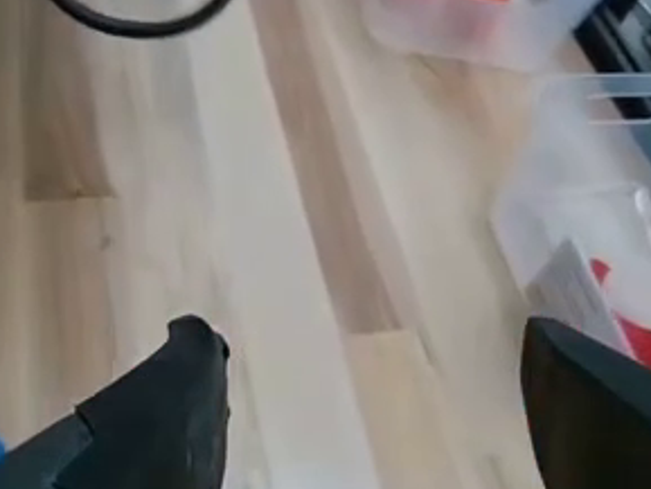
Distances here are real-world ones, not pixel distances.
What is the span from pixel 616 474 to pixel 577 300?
0.833 feet

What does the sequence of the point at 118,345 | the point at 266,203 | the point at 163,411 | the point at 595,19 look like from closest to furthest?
the point at 163,411, the point at 118,345, the point at 266,203, the point at 595,19

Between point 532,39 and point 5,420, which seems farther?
point 532,39

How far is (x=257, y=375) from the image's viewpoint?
310 mm

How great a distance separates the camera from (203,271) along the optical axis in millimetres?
331

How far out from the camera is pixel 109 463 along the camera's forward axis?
0.07 metres

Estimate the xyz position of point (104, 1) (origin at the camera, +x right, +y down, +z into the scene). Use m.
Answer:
(-0.128, -0.141, 0.415)

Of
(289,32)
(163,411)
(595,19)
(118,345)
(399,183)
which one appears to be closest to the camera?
(163,411)

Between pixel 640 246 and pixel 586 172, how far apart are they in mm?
54

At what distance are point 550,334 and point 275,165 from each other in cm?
28.9

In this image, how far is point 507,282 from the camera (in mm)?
370

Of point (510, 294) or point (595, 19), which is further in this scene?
point (595, 19)

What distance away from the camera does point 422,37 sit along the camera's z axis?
0.44 meters

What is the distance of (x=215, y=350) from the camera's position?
94mm

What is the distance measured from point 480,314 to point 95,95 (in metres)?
0.22

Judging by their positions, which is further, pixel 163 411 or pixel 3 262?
pixel 3 262

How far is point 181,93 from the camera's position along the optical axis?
1.274 feet

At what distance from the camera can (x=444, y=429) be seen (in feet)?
1.04

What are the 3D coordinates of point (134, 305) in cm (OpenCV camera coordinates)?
(-8.3, 2.6, 31.3)

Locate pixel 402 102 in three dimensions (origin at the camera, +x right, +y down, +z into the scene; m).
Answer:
(0.044, -0.083, 0.427)

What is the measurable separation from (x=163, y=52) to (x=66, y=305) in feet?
0.54

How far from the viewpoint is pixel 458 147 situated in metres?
0.42

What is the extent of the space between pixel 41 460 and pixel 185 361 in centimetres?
2.6
